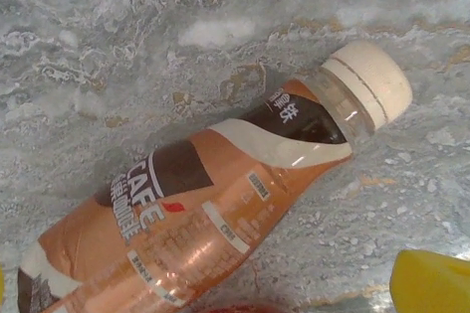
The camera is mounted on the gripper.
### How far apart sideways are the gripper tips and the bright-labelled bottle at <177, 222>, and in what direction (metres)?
Left 0.006 m.

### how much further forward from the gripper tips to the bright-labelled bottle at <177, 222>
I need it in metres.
0.036 m.

